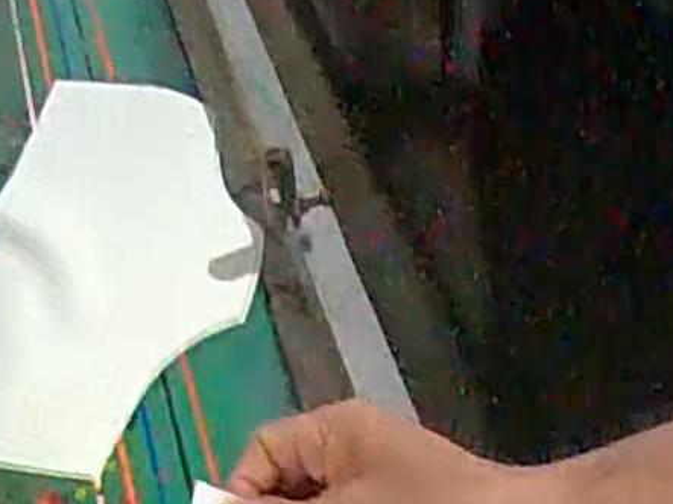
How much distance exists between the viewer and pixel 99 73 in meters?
0.866

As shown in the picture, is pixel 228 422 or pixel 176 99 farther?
pixel 176 99

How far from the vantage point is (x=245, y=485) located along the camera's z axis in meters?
0.489

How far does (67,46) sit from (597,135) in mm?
410

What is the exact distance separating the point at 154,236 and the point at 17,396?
14.3cm

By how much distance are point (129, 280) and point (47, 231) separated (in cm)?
6.4

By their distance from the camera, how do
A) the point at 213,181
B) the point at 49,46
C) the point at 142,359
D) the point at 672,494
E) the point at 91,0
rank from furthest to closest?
the point at 91,0 → the point at 49,46 → the point at 213,181 → the point at 142,359 → the point at 672,494

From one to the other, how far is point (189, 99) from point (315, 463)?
429 mm

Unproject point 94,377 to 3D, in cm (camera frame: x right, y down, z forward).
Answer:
(-14.6, 7.6, 68.6)

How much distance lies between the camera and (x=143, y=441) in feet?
2.081

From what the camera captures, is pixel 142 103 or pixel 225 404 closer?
pixel 225 404

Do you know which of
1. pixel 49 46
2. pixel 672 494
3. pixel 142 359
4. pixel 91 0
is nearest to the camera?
pixel 672 494

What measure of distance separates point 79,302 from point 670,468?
1.338 feet

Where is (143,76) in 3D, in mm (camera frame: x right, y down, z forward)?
(-151, -137, 893)

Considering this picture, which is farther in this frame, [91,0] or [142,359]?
[91,0]

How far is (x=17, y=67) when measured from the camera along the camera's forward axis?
839mm

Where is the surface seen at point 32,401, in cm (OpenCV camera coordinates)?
(-17.8, 8.8, 66.7)

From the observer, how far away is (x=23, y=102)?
83.4cm

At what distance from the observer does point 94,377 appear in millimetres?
686

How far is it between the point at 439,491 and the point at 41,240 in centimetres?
37.7

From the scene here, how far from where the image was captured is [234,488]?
1.606 ft

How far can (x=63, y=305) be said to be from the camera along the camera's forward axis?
718 mm

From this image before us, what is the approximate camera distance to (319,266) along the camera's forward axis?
0.755 metres
